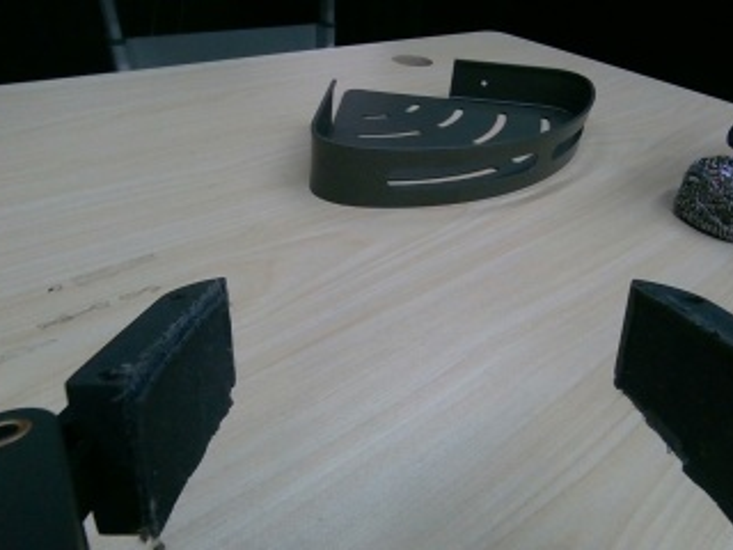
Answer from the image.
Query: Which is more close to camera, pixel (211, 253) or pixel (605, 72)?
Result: Pixel (211, 253)
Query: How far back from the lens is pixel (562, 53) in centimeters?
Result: 65.6 cm
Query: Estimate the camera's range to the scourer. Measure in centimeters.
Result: 30.3 cm
